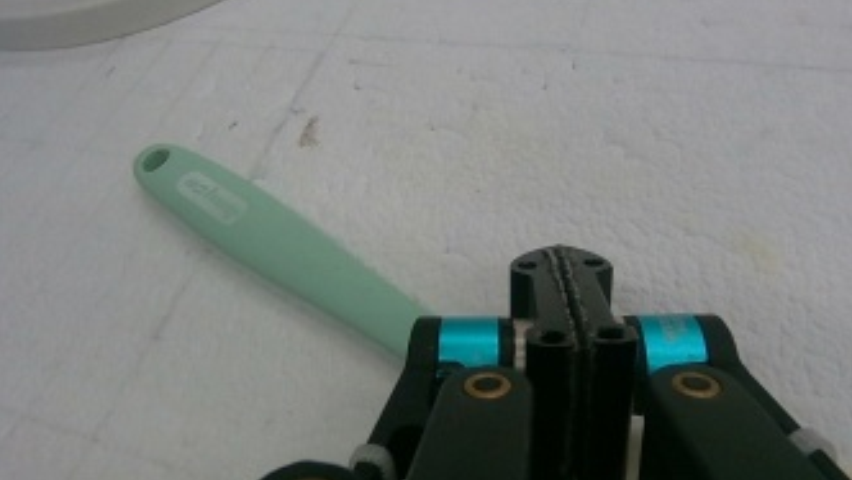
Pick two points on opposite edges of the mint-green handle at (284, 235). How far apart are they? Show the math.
Real span ≈ 1.6 cm
Endpoints: (260, 271), (299, 214)
Span in the image = √((299 − 260)² + (271 − 214)²) = 69 px
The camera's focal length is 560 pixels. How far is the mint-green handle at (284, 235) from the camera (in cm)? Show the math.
Distance = focal length × real span / span in the image = 560 × 1.6 / 69 = 13.0 cm
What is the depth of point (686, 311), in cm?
11.4
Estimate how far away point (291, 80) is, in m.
0.17
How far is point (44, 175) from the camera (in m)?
0.16
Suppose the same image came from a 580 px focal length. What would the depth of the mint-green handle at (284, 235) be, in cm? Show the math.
Distance = focal length × real span / span in the image = 580 × 1.6 / 69 = 13.4 cm
